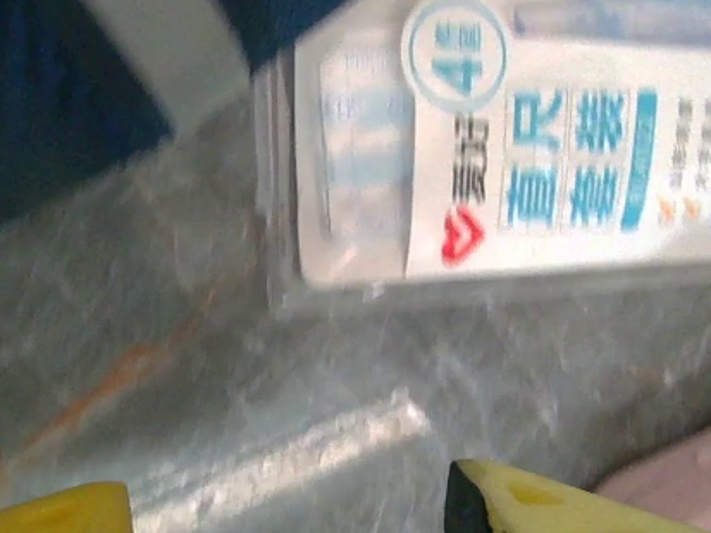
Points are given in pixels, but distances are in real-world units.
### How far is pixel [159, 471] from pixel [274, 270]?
1.7 in.

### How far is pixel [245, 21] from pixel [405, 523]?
4.4 in.

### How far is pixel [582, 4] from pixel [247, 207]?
3.3 in.

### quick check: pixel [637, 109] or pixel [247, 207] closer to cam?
Pixel [247, 207].

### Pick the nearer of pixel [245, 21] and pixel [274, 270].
Pixel [245, 21].

